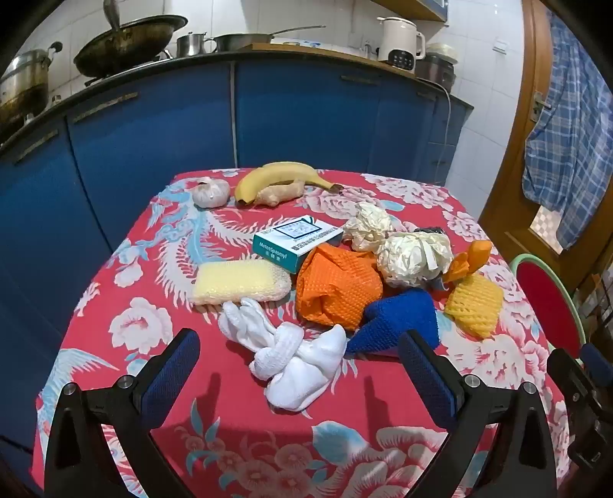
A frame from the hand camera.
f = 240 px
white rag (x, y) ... 291,360
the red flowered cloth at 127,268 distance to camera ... 221 millimetres
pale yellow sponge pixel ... 240,282
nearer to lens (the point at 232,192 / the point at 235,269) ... the point at 235,269
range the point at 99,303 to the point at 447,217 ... 499 millimetres
